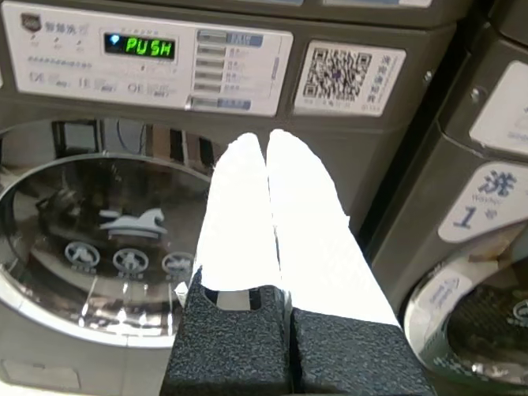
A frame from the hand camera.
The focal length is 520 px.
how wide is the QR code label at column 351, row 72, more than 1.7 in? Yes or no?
Yes.

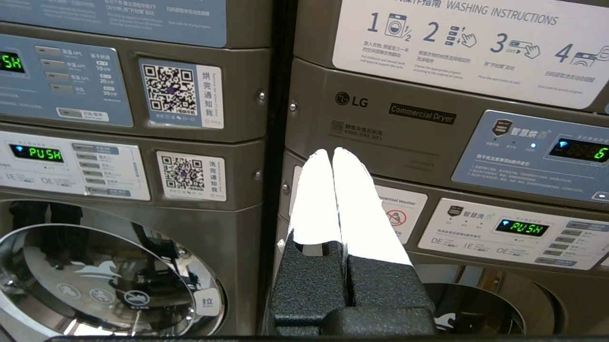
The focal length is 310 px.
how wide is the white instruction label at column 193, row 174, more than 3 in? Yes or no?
Yes.

